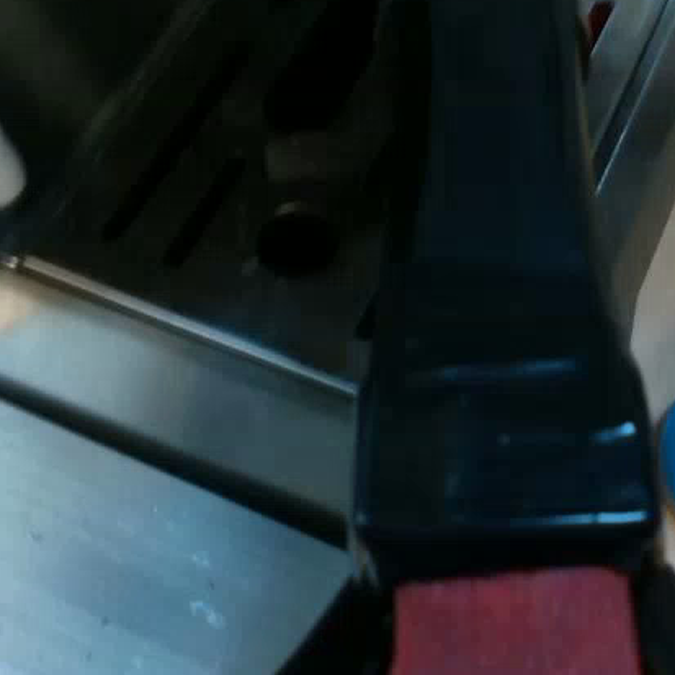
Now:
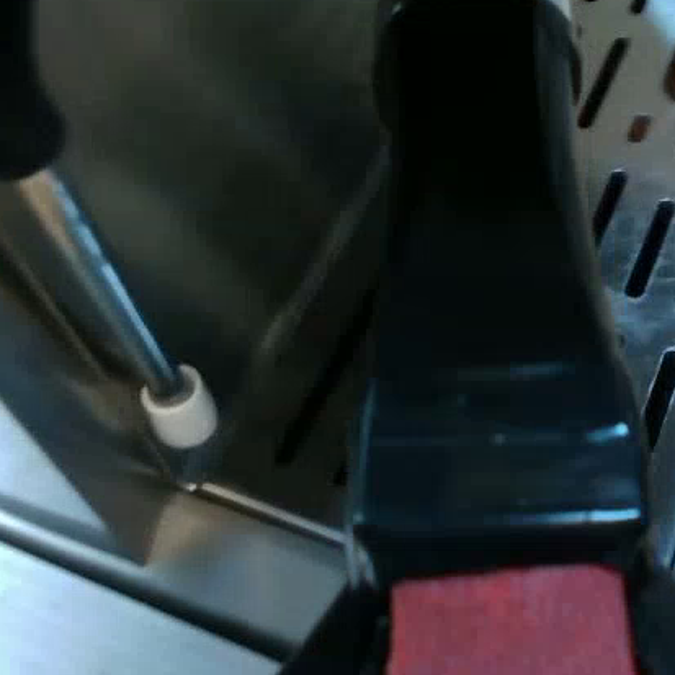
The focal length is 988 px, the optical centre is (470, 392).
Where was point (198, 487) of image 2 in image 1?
[20, 263]
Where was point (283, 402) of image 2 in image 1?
[119, 180]
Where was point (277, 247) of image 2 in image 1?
[109, 8]
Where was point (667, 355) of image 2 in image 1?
hidden
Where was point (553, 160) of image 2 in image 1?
moved
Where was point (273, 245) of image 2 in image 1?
[105, 5]
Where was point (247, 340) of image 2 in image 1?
[78, 110]
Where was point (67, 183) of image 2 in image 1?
out of view
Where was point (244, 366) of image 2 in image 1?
[76, 140]
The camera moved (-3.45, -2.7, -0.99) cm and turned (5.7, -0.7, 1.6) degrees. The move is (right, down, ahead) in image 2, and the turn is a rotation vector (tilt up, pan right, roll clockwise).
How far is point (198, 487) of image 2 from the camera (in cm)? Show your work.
Match in image 1: (20, 263)
Lens distortion: small
Without the rotation = (20, 263) rotated by (-5.7, 0.7, -1.6) degrees = (36, 375)
Shift in x = 36 - 198 = -162 px
Pixels from centre = 36 - 470 = -434 px
Depth = (focal length * move right - pixels from centre * move ahead) / shift = (988 * (-3.45) - (-434) * (-0.99)) / (-162) = (-3408.6 - 429.66) / (-162) = -3838.26 / (-162) = 23.7 cm
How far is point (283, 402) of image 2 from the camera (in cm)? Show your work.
Match in image 1: (119, 180)
Lens distortion: small
Without the rotation = (119, 180) rotated by (-5.7, 0.7, -1.6) degrees = (134, 291)
Shift in x = 134 - 283 = -149 px
Pixels from centre = 134 - 470 = -336 px
Depth = (focal length * move right - pixels from centre * move ahead) / shift = (988 * (-3.45) - (-336) * (-0.99)) / (-149) = (-3408.6 - 332.64) / (-149) = -3741.24 / (-149) = 25.1 cm
